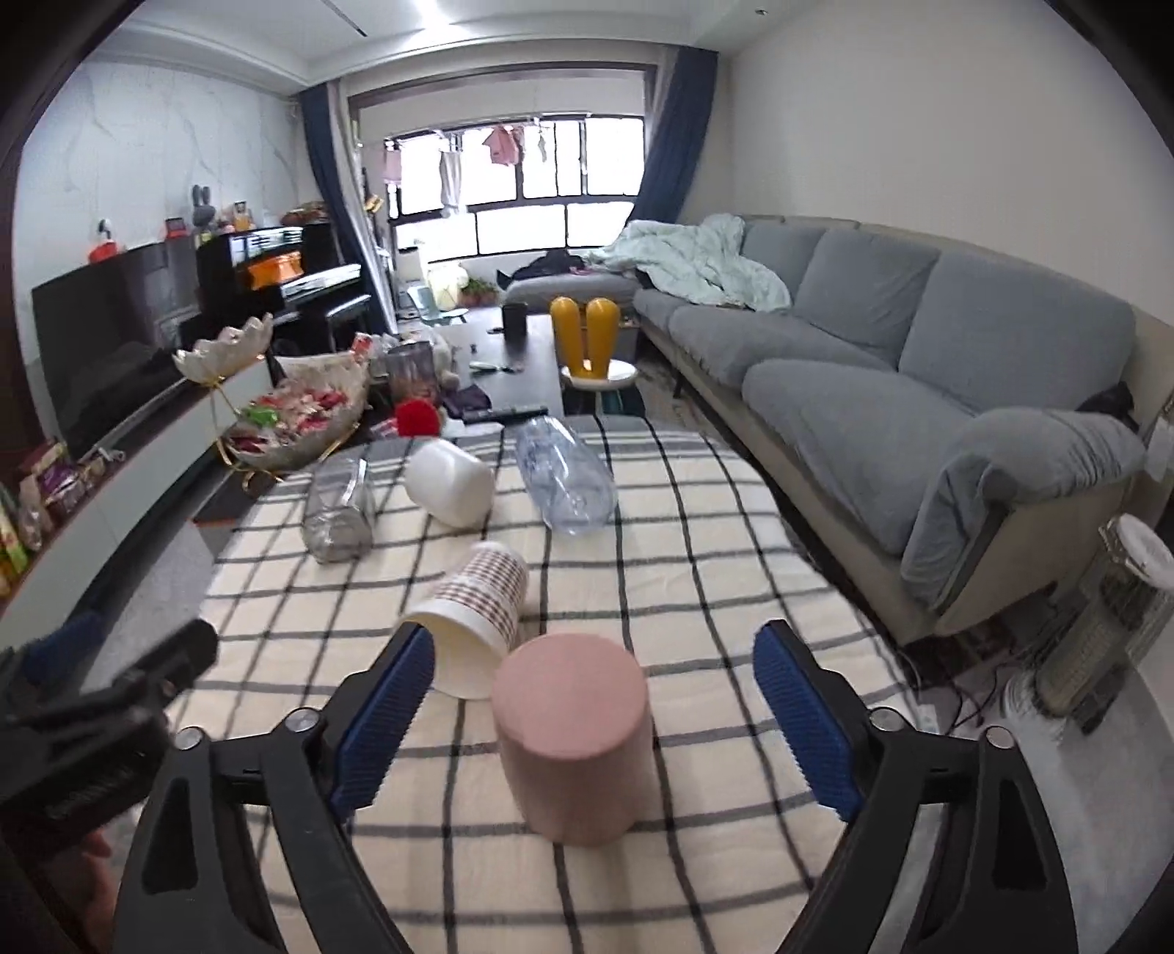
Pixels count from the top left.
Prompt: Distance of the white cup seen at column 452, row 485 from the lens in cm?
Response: about 37.8 cm

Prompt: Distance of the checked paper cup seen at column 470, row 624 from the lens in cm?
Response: about 23.2 cm

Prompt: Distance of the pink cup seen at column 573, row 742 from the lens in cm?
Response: about 13.8 cm

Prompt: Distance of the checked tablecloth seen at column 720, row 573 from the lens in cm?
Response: about 35.3 cm

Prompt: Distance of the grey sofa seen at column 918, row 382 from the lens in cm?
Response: about 106.1 cm

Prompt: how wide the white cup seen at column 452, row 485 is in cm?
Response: about 6.5 cm

